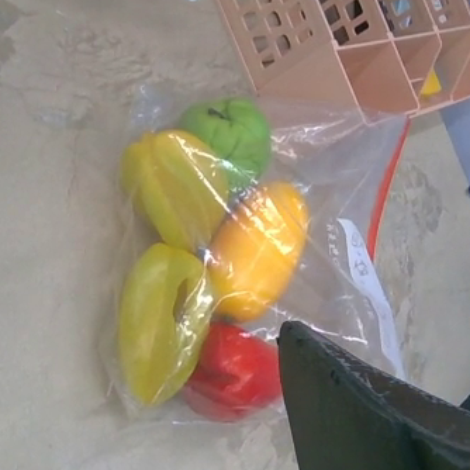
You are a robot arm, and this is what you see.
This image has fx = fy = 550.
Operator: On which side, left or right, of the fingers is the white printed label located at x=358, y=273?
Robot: Right.
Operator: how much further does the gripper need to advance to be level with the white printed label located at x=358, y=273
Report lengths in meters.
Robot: Roughly 0.168 m.
